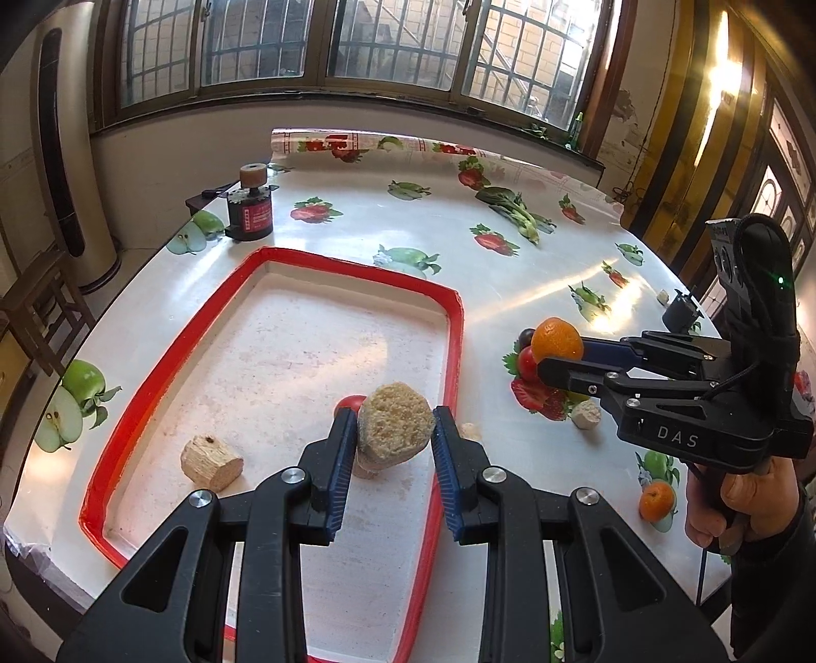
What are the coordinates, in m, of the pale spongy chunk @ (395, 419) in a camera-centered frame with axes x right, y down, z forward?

[0.001, 0.029, 0.106]

